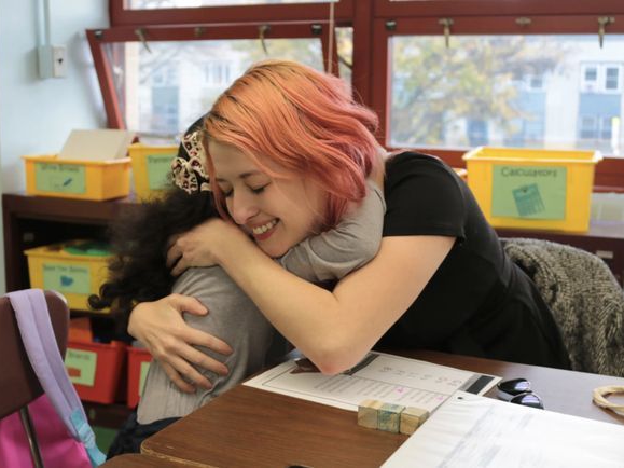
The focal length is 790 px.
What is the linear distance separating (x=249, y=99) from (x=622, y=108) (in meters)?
1.57

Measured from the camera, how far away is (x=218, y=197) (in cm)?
129

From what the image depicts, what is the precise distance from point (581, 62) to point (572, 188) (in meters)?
0.56

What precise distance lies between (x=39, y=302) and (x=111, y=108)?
170cm

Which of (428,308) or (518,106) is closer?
(428,308)

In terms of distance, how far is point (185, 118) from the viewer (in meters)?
2.92

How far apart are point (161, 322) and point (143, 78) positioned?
1.95 metres

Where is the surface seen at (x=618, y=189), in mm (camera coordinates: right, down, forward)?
(912, -133, 2352)

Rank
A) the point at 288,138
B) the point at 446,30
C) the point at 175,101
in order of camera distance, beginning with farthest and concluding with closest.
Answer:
the point at 175,101, the point at 446,30, the point at 288,138

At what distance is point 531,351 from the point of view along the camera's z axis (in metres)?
1.45

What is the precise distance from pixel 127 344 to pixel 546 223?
4.47 feet

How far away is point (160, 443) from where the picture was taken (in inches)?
35.8

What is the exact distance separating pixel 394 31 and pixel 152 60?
0.97 meters

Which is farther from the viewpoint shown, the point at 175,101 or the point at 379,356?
the point at 175,101

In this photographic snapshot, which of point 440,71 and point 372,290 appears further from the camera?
point 440,71

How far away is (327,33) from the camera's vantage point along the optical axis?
2.58m

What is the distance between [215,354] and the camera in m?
1.19

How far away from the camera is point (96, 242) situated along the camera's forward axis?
8.69 feet

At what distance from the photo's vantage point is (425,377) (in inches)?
44.1

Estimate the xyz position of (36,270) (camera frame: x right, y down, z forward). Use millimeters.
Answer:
(-891, 117, 2548)

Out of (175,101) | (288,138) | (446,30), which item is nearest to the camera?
(288,138)

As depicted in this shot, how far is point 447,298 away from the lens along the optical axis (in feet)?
4.44

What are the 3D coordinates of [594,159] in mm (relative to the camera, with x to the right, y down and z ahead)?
(729, -193, 2040)
